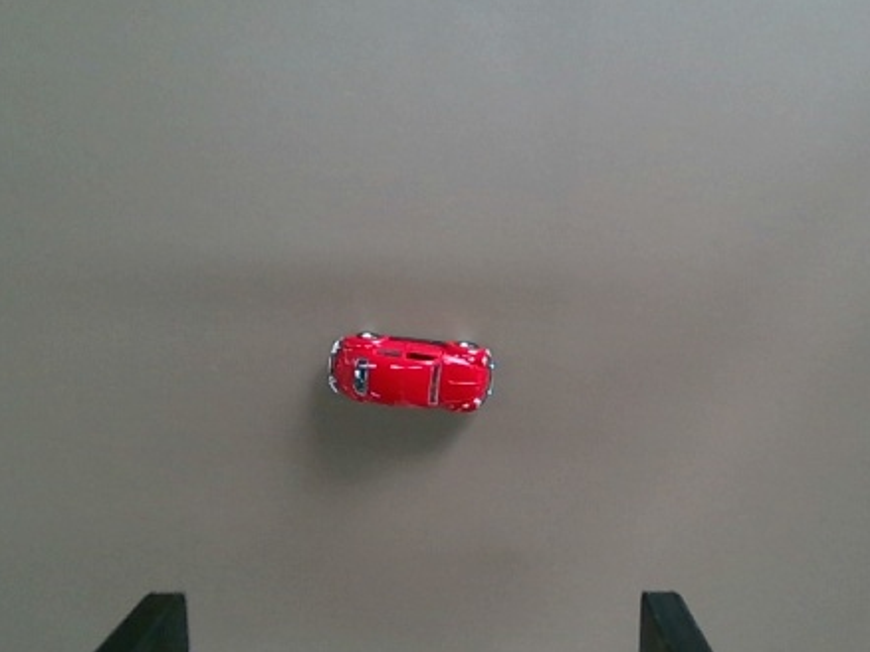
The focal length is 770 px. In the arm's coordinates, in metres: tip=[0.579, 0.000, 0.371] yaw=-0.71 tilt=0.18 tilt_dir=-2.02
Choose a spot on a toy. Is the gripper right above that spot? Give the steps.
Toy: at (385, 369)
Spot straight below the gripper: (422, 268)
Error right in the picture ≈ -0.026 m
Error up in the picture ≈ -0.060 m
Picture right, in the arm's axes = (cos(yaw), sin(yaw)) = (cos(-0.71), sin(-0.71)) = (0.758, -0.652)
Picture up, in the arm's axes = (-sin(yaw), cos(yaw)) = (0.652, 0.758)
Move = error right × picture right + error up × picture up = -0.026 × (0.758, -0.652) + (-0.060) × (0.652, 0.758) = (-0.059, -0.029) m
Goal = tip + move = (0.579, 0.000) + (-0.059, -0.029) = (0.520, -0.029) m
Distance to move = √((-0.059)² + (-0.029)²) = 0.066 m
Lined up (within 0.02 m)? 0.066 ≥ 0.02, so no
